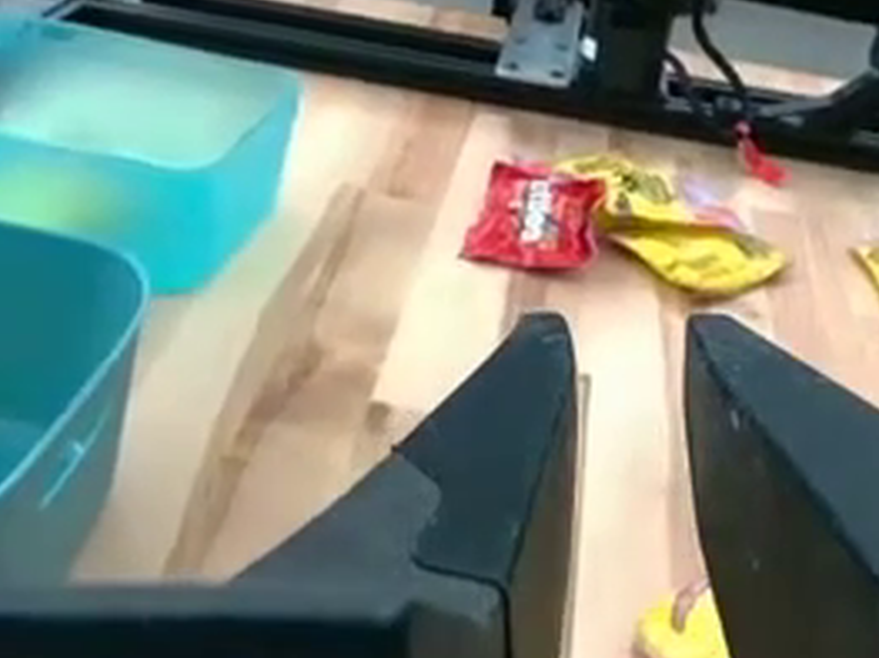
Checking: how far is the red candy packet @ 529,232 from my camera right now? About 54.8 cm from the camera.
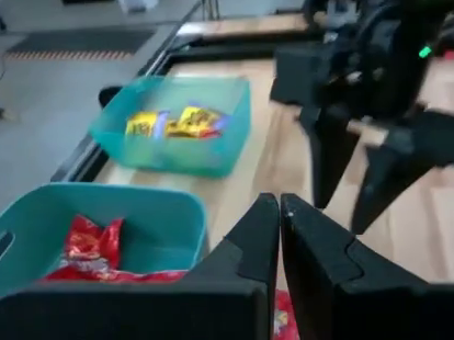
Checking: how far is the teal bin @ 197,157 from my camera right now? About 41.3 cm from the camera.
